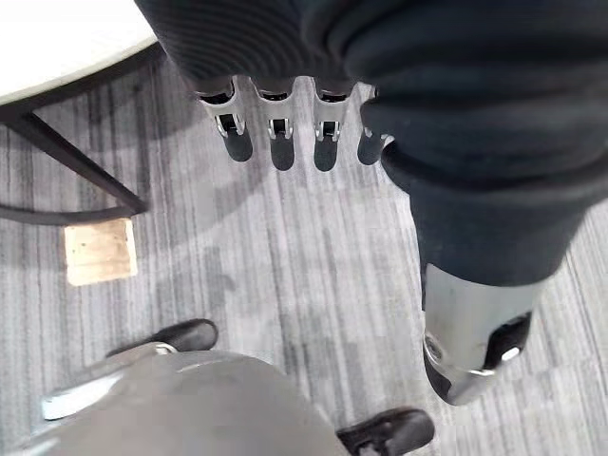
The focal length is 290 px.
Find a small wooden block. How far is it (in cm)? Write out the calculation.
Position in the image: (100, 249)
Edges: (96, 224), (104, 280)
Span in pixels = √((104 − 96)² + (280 − 224)²) = 57 px
Actual span ≈ 10.3 cm
Distance = focal length × actual span ÷ span in pixels = 290 × 10.3 ÷ 57 = 52.4 cm
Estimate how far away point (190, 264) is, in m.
0.54
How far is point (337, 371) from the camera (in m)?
0.56
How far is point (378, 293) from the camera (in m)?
0.61
